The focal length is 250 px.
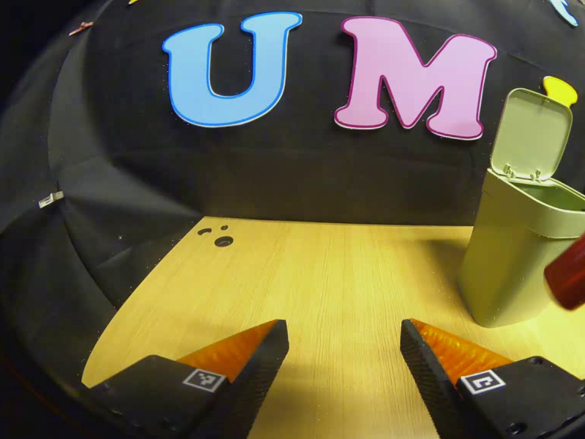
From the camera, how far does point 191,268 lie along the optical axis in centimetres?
55.4

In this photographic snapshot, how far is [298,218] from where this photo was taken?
2.187 feet

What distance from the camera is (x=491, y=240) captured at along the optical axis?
30.2 cm

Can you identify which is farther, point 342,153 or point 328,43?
point 342,153

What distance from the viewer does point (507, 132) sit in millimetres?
273

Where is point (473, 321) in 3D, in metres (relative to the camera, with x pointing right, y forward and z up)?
(0.320, 0.323, -0.222)

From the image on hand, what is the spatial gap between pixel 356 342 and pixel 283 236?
0.380 m

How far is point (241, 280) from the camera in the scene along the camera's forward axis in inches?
20.10

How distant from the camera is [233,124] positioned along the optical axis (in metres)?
0.497

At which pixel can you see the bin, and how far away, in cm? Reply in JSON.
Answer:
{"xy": [524, 247], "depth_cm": 22.0}

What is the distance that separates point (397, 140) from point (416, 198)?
0.185 meters

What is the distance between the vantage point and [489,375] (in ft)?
0.174

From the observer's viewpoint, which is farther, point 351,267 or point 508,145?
point 351,267

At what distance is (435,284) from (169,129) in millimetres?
739

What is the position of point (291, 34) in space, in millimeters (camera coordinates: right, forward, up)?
(-29, 355, 413)

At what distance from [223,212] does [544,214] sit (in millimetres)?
723

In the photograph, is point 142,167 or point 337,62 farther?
point 142,167

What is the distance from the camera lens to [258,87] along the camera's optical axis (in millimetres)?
433
